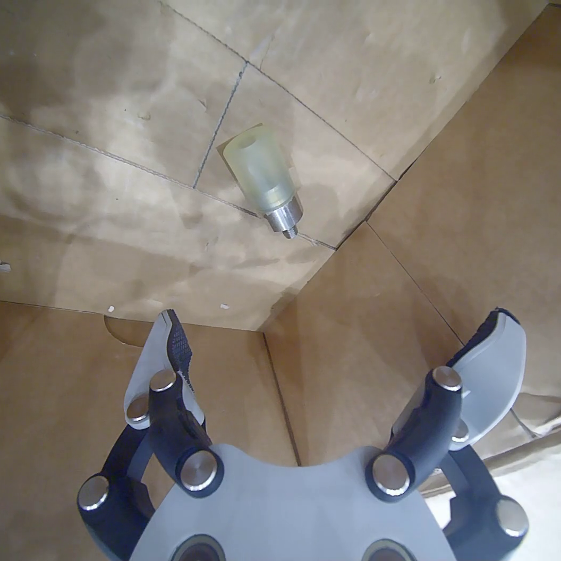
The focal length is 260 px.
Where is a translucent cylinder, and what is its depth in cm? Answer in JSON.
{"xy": [266, 176], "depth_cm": 11.7}
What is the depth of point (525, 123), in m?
0.110
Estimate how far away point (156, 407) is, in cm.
7.6
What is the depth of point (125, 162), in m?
0.115
